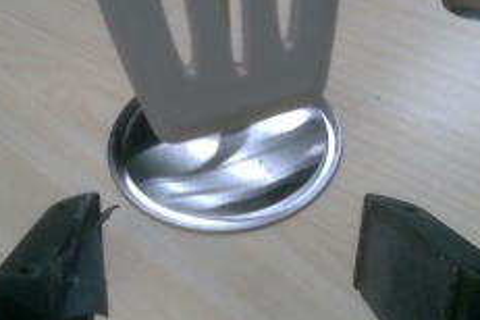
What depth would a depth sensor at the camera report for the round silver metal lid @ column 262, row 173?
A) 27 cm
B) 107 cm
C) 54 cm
A)
